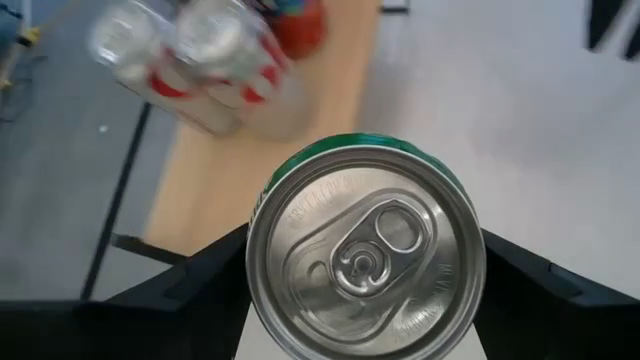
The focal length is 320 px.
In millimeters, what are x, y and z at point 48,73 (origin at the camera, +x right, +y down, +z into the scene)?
(-1670, -668, 1947)

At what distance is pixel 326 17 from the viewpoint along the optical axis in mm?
298

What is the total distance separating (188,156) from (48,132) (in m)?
2.060

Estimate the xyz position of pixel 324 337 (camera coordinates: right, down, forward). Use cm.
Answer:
(0.0, 3.8, 8.0)

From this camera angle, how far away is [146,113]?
1.591 meters

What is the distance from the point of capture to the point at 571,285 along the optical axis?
6.3 centimetres

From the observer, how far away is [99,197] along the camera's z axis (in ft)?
5.120

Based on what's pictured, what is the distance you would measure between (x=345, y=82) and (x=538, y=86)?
0.253 m

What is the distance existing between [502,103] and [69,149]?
6.774ft

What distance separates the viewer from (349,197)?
3.18 inches

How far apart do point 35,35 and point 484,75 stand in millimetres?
2720

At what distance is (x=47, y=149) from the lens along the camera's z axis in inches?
70.41

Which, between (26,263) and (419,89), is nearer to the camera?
(419,89)

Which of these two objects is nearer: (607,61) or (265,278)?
(265,278)

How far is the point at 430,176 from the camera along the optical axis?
80mm

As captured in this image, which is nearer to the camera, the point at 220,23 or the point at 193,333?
the point at 193,333

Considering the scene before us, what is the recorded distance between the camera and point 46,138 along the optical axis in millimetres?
1810

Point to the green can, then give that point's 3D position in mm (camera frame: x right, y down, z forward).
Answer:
(365, 249), at (10, 16, 80)
